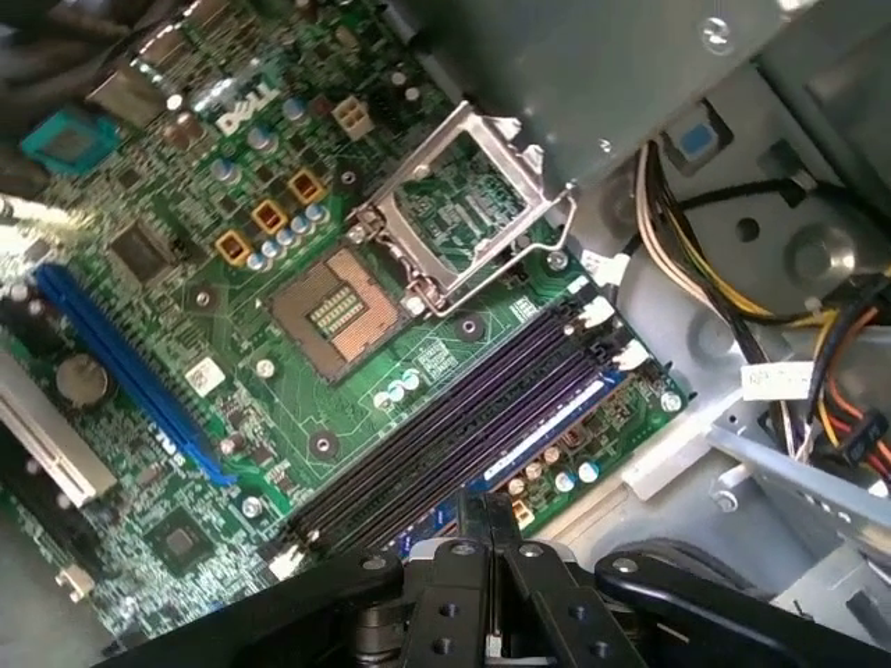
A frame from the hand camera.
What's the depth to the processor chip at pixel (336, 309)? A rough figure will do. about 8 inches
narrower than 0.89 inches, the processor chip at pixel (336, 309)? no
